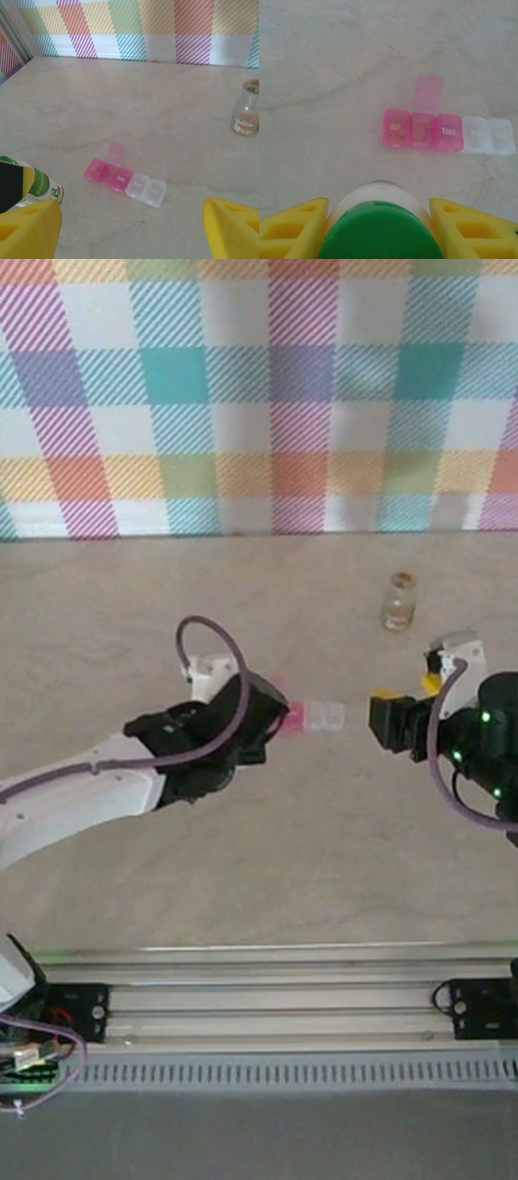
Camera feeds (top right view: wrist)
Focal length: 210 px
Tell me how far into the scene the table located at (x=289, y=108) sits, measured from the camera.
Approximately 0.235 meters
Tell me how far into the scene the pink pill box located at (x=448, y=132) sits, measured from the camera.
Approximately 0.227 meters
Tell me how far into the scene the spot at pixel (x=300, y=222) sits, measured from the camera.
Approximately 0.067 meters
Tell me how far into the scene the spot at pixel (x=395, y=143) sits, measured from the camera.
Approximately 0.217 meters
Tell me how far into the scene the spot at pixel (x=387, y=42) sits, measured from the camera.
Approximately 0.283 meters
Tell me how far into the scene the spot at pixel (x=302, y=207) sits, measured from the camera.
Approximately 0.080 meters
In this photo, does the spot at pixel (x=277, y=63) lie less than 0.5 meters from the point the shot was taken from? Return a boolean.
True
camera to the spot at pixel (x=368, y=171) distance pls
Approximately 0.225 meters
